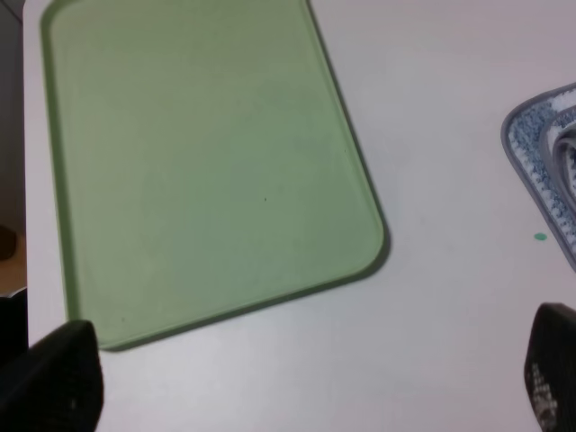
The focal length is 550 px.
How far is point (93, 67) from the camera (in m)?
0.552
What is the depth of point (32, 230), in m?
0.499
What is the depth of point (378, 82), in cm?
48.5
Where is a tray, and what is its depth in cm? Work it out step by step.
Pixel: (208, 162)
Edge pixels: (53, 178), (356, 147)
Size in pixels = sqrt((356 - 53)^2 + (178 - 147)^2) = 305 px
Real size ≈ 27.8 cm
Depth = focal length * real size / size in pixels = 550 * 27.8 / 305 = 50.1 cm
